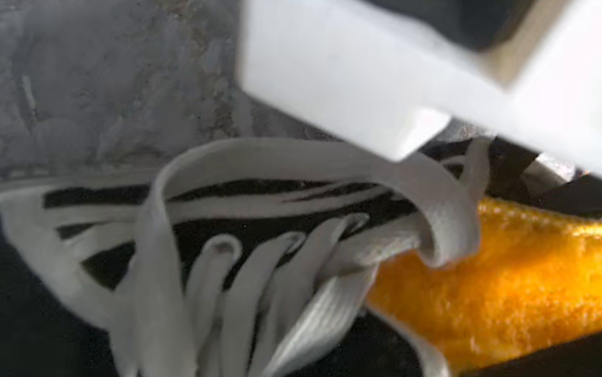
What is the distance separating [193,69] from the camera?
0.20 m

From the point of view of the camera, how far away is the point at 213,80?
197 millimetres

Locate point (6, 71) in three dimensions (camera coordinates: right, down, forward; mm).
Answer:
(-88, -35, 181)

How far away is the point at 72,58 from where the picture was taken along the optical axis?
185mm

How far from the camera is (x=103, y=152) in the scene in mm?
190

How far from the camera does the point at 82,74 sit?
7.31 inches

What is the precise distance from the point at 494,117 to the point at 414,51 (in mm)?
12

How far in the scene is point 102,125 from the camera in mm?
189

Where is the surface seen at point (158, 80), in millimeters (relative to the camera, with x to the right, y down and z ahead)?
(-47, -36, 192)

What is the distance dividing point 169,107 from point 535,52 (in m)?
0.16

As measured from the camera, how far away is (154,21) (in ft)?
0.62

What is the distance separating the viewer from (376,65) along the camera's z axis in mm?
59

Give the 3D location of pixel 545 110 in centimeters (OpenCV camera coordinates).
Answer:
(2.7, -0.8, 5.1)

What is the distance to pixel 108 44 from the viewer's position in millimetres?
187
